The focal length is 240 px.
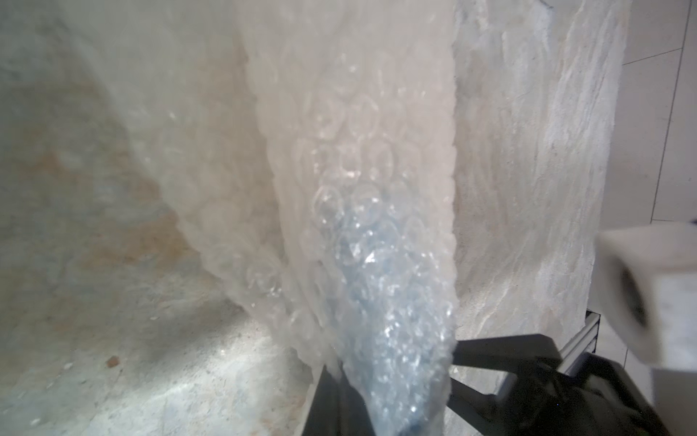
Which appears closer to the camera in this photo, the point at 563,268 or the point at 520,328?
the point at 520,328

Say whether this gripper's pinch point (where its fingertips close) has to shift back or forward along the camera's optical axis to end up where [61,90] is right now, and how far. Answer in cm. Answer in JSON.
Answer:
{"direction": "back", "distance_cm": 2.2}

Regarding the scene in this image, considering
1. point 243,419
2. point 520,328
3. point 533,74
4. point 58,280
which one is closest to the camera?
point 58,280

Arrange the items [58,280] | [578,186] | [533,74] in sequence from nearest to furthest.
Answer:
[58,280]
[533,74]
[578,186]

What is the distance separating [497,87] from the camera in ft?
0.64

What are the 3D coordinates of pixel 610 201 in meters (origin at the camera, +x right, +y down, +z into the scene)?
(0.468, -0.036, 0.423)

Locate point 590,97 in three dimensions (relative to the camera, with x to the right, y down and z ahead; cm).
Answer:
(30.8, -14.6, 30.1)

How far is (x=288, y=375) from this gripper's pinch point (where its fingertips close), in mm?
47

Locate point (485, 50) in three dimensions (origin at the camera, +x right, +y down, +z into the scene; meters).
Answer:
(0.106, -0.119, 0.180)

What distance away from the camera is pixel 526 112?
22.4cm

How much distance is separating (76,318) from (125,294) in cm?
1.4

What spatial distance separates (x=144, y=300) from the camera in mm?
90

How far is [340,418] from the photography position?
0.209 ft

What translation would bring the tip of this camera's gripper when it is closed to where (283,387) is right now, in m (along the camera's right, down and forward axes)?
(-0.030, 0.028, 0.029)

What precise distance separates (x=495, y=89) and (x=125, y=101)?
23.3cm

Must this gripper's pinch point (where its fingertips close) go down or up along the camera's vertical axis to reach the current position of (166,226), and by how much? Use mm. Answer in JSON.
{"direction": "up", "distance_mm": 49}

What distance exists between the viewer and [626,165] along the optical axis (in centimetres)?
40.9

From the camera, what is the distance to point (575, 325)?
408 mm

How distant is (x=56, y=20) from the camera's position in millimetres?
71

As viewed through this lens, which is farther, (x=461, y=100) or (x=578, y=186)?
(x=578, y=186)

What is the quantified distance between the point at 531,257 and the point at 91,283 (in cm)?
35.1

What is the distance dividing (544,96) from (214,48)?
29.1cm

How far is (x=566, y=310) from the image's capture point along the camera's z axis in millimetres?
365

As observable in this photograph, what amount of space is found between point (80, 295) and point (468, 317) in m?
0.25

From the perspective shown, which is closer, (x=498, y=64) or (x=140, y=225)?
(x=140, y=225)

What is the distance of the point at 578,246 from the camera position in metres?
0.36

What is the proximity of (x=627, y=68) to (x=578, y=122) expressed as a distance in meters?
0.21
